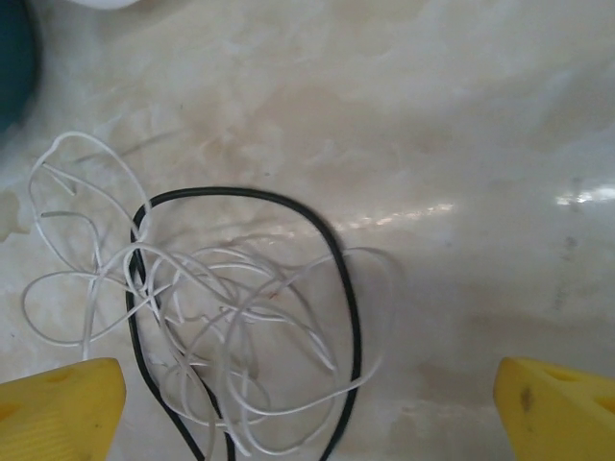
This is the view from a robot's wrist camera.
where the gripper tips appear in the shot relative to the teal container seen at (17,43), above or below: below
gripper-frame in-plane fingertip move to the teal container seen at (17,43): 131 mm left, 76 mm up
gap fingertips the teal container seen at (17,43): 195 mm
